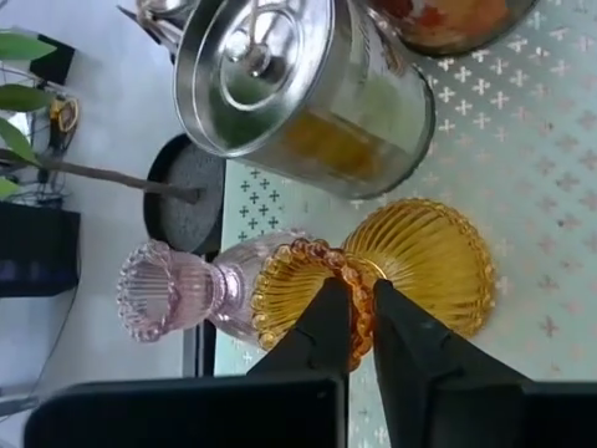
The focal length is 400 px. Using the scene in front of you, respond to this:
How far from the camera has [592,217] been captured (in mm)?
160

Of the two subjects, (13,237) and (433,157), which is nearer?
(433,157)

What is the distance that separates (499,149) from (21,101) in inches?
10.31

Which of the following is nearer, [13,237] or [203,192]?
[203,192]

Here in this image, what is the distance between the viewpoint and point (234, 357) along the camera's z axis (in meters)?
0.26

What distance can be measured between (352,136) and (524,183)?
88 millimetres

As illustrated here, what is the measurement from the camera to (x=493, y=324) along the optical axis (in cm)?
17.7

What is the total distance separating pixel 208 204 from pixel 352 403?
23.5cm

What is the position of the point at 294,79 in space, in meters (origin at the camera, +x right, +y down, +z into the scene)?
(-0.001, -0.046, 0.129)

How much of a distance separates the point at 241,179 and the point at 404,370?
20.4 cm

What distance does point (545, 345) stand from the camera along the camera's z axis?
16.3 cm

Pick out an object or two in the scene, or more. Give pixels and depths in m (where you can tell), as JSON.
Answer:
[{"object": "pink holder", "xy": [195, 289], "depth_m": 0.165}, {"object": "amber holder", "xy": [407, 268]}, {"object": "green shelf", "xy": [586, 162], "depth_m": 0.164}]

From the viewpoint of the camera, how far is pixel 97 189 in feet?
8.23

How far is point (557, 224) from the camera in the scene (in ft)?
0.55

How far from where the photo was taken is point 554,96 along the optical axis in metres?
0.17

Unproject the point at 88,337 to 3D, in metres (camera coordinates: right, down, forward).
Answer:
(-1.169, 0.639, 2.331)

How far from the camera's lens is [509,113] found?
0.608 ft

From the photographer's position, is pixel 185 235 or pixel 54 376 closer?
pixel 185 235
